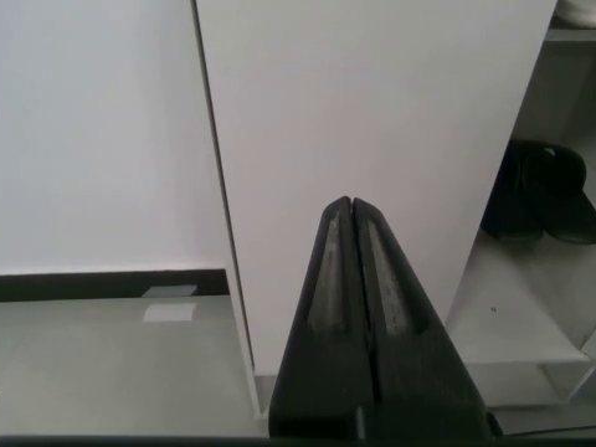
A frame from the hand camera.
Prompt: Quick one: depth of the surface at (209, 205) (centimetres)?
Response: 70.1 centimetres

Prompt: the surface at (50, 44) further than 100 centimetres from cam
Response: no

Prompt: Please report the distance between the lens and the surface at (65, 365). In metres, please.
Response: 0.711 metres

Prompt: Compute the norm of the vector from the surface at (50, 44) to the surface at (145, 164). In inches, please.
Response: 7.7 inches

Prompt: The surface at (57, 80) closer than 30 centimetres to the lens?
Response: no

